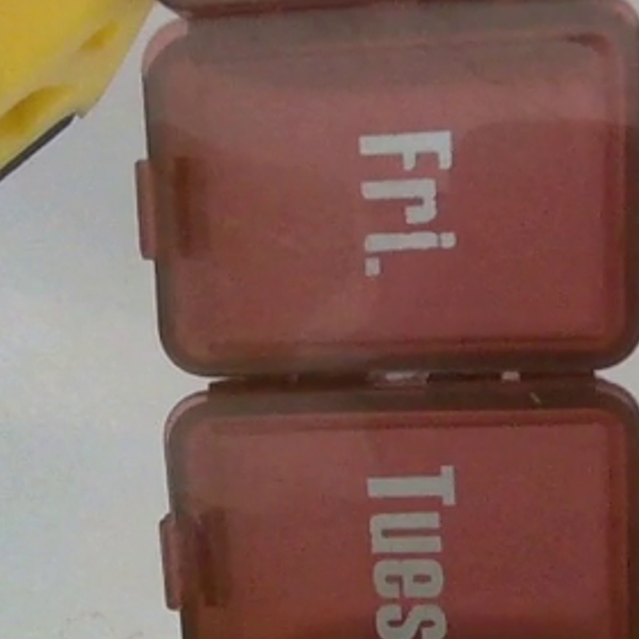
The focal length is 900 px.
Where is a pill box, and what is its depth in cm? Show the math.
Position in the image: (395, 188)
Endpoints: (398, 7), (403, 368)
Size in pixels = sqrt((403 - 398)**2 + (368 - 7)**2) = 361 px
Real size ~ 2.7 cm
Distance from the camera = focal length * real size / size in pixels = 900 * 2.7 / 361 = 6.7 cm
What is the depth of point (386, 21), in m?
0.07
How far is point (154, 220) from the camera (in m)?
0.07
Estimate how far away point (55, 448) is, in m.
0.29
